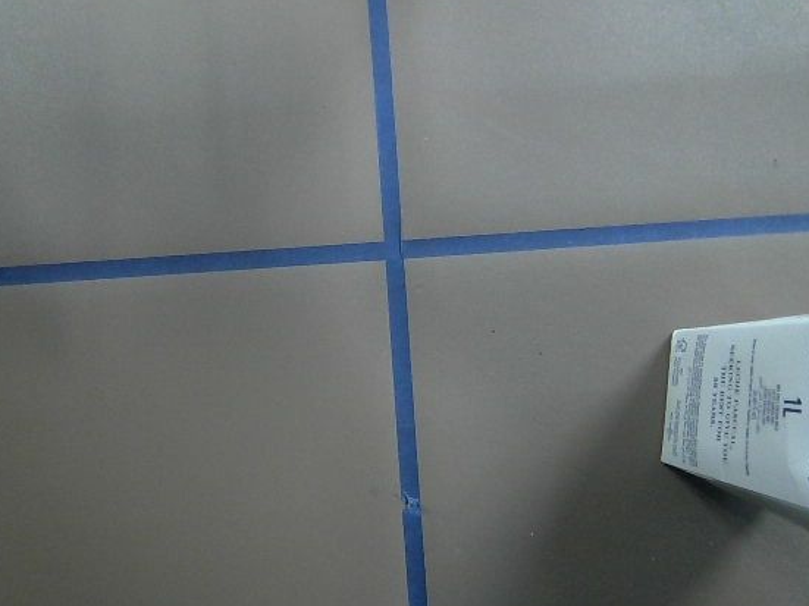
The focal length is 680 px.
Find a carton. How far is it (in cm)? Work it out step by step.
Pixel: (739, 404)
Edge pixels: (736, 325), (736, 486)
Size in the image = 486 - 325 = 161 px
True size ≈ 7.0 cm
Depth = focal length × true size / size in the image = 680 × 7.0 / 161 = 29.6 cm
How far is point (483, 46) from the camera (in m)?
0.359
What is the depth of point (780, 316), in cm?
35.7
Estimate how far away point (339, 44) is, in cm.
35.8
